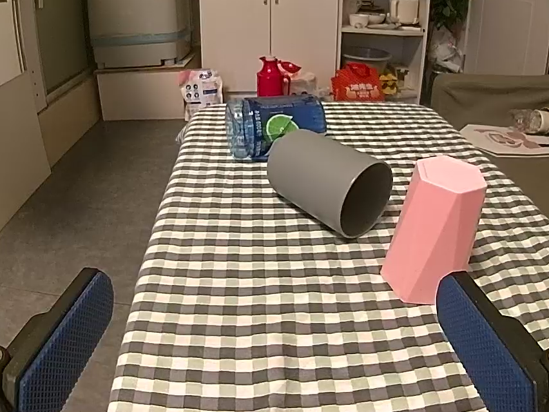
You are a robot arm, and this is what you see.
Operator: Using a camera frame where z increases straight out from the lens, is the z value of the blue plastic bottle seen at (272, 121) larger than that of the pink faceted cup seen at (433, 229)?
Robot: Yes
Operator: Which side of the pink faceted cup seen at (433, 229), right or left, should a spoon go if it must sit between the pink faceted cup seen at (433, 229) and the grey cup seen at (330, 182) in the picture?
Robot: Left
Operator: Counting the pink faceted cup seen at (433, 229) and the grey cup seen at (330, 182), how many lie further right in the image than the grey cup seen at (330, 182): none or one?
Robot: One
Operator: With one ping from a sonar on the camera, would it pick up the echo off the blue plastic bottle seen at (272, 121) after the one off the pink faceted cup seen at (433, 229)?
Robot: Yes
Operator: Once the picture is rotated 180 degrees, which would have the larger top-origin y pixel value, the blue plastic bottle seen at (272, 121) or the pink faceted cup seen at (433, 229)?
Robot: The blue plastic bottle
